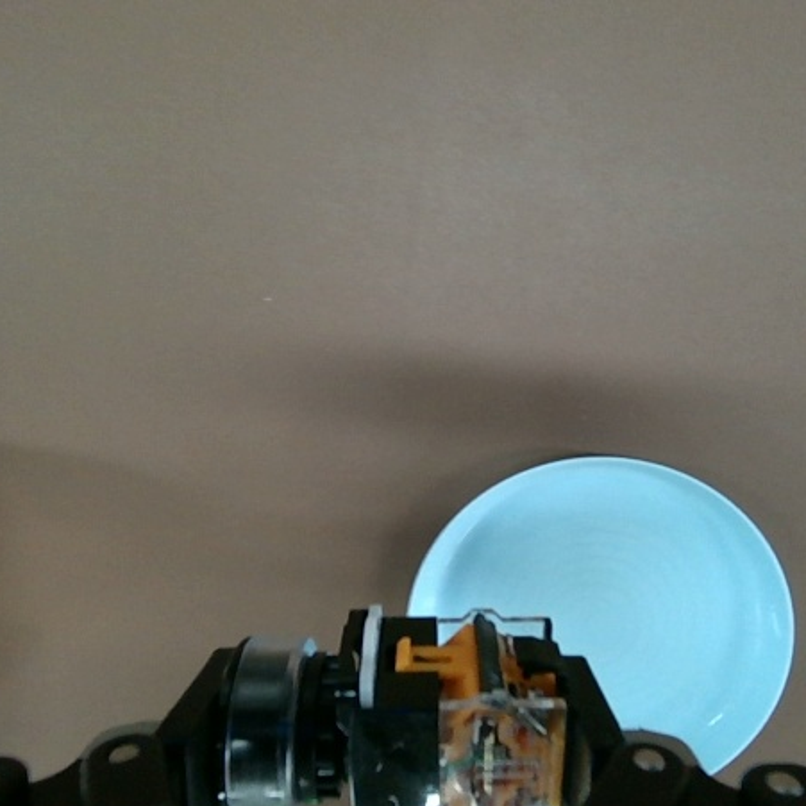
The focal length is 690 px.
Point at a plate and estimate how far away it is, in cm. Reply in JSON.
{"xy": [637, 610], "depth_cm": 34.8}
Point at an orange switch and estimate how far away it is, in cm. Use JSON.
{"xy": [467, 733], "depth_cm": 12.9}
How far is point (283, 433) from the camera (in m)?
0.345
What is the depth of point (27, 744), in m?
0.393
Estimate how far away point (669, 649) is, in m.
0.351
